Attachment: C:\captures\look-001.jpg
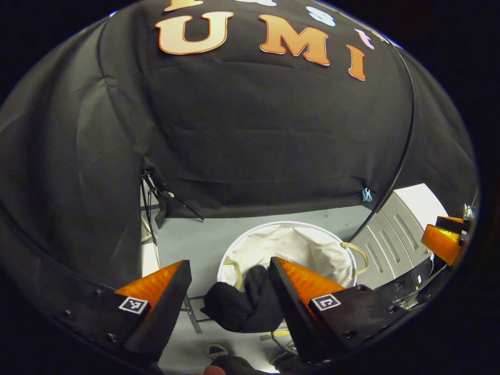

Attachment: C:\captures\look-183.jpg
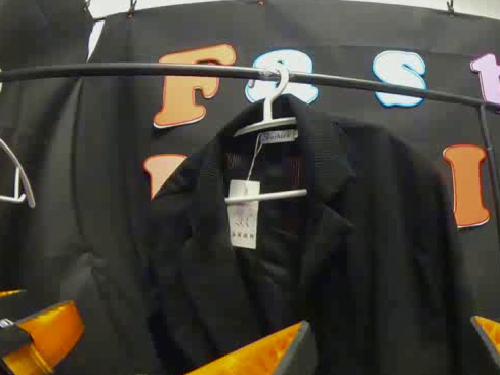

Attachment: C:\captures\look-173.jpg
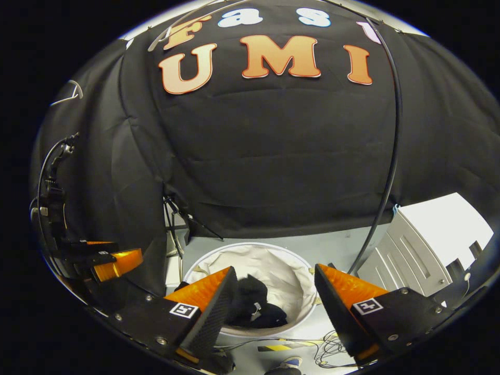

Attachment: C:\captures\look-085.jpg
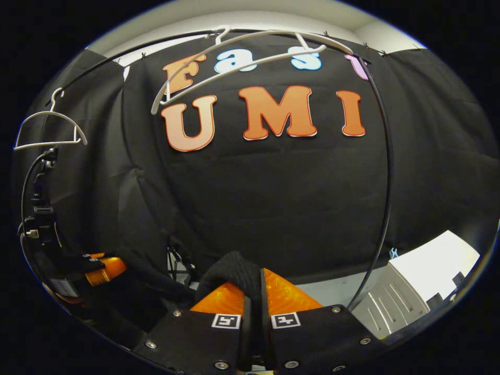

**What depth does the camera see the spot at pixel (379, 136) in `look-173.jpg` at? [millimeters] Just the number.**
673

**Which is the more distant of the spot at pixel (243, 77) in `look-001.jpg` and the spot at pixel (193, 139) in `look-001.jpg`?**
spot at pixel (193, 139) in `look-001.jpg`

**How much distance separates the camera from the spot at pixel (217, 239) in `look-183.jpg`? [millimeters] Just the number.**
396

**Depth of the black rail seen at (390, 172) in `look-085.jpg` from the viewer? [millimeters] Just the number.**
323

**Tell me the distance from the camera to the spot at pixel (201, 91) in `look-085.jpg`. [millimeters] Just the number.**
728

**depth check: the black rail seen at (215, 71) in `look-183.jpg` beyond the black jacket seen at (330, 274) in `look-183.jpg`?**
yes

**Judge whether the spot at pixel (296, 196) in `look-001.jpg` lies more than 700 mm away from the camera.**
yes

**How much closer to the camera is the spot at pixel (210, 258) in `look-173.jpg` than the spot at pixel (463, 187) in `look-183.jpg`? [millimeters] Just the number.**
380

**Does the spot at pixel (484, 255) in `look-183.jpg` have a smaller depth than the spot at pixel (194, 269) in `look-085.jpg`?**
yes

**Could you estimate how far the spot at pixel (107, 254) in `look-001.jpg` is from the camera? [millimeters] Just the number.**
519

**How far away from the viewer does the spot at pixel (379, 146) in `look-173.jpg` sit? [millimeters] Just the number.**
701

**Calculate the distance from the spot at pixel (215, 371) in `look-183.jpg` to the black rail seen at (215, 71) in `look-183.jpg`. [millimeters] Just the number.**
395

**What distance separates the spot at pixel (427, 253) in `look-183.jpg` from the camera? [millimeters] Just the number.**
284

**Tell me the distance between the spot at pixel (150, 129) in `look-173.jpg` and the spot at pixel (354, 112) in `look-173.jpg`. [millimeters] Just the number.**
1085

